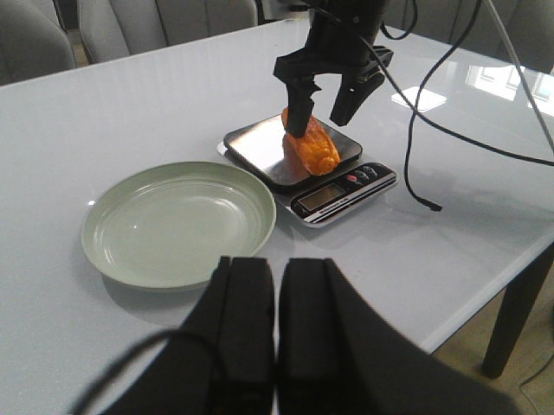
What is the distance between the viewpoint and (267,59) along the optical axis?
871 millimetres

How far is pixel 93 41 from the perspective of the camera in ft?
3.31

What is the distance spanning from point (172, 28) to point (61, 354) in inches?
40.63

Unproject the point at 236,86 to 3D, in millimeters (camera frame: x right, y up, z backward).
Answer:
(-74, 183, -767)

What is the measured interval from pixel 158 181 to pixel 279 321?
1.449 ft

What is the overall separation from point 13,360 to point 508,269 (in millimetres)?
453

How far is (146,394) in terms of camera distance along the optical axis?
6.5 centimetres

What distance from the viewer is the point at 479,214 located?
0.49m

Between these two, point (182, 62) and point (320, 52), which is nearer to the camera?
point (320, 52)

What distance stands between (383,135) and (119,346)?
44.9cm

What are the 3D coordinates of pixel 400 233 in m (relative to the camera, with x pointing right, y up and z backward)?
(0.133, -0.050, -0.463)

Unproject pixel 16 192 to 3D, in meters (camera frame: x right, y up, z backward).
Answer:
(-0.320, -0.005, -0.524)

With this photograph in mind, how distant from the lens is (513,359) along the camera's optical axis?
111.5cm

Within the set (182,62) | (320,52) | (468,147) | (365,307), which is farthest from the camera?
(182,62)

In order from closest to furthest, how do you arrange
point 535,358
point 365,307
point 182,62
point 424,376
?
point 424,376 → point 365,307 → point 182,62 → point 535,358

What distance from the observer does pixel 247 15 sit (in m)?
1.18

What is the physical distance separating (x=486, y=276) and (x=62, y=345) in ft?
1.28

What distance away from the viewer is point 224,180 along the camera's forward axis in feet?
1.68

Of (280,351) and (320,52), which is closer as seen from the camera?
(280,351)

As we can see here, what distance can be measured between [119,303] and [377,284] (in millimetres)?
240

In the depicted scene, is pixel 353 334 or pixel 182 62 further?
pixel 182 62

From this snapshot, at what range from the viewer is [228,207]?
0.49 m

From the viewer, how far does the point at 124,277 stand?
39.5cm
